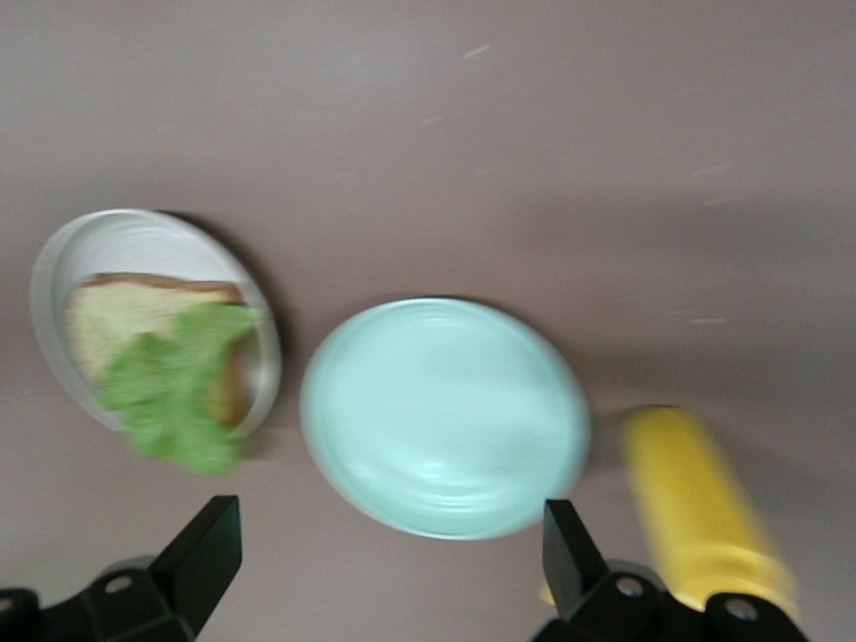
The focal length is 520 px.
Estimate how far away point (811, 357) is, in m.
0.333
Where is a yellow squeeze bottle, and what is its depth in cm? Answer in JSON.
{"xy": [712, 547], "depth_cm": 24.1}
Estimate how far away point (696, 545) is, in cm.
24.6
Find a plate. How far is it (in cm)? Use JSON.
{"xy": [444, 415], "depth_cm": 39.4}
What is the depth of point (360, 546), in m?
0.464
